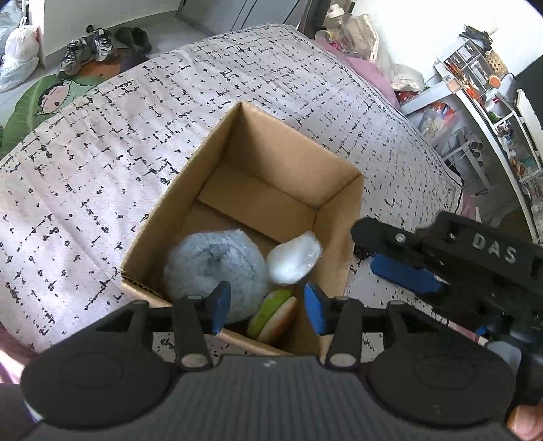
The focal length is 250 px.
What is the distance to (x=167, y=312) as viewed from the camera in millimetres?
89

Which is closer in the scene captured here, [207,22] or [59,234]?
[59,234]

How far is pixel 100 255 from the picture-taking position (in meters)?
0.209

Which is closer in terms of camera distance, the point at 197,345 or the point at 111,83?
the point at 197,345

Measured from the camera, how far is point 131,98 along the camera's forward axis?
0.901 ft

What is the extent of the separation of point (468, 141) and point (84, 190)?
128.4 cm

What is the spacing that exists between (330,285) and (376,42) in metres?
0.872

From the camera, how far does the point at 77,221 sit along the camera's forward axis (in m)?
0.206

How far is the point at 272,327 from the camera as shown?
19.9cm

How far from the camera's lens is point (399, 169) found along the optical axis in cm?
47.3

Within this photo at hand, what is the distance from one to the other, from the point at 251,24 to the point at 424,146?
3.659 ft

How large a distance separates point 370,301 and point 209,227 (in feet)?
0.748

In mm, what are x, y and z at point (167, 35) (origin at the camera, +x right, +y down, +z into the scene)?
(-571, -1072, 1033)

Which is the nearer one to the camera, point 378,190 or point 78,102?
point 78,102

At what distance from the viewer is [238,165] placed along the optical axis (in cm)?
30.4

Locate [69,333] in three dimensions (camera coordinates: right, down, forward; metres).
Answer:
(-0.183, 0.099, 0.162)

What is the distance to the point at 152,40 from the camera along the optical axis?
0.974m

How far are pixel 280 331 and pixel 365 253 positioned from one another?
177 millimetres

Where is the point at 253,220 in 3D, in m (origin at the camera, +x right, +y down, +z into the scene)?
(-0.017, -0.007, 0.285)

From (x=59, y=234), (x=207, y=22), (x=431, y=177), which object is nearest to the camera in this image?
(x=59, y=234)

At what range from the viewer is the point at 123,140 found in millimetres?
257

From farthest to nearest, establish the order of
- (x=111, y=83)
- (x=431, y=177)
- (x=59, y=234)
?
1. (x=431, y=177)
2. (x=111, y=83)
3. (x=59, y=234)

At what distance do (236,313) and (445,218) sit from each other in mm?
161
